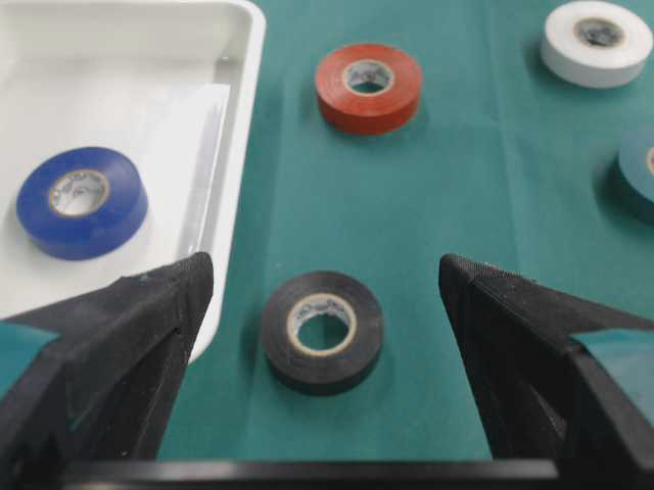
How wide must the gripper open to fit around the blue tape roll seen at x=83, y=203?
73 mm

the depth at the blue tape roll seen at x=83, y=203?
417 mm

